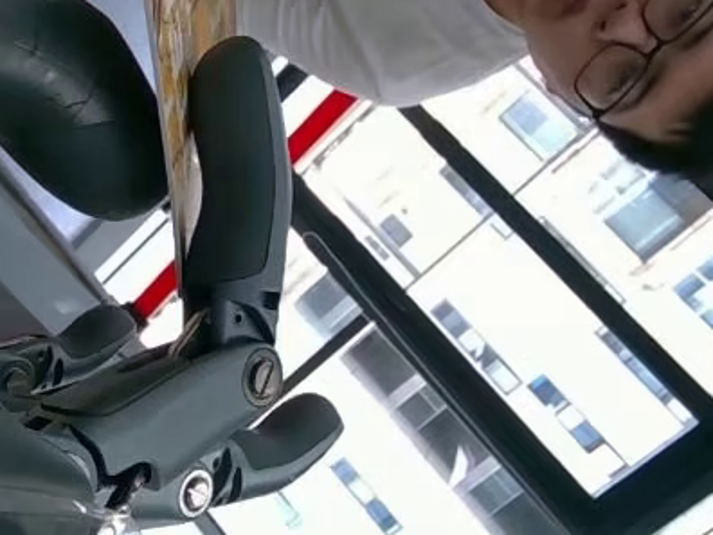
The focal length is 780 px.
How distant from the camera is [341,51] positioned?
875 mm

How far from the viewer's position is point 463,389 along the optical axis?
3.20 m

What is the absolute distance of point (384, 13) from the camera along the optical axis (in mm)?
849

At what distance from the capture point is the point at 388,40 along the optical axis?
2.814 feet

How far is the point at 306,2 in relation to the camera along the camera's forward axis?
0.86 m

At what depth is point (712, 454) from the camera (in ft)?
9.78

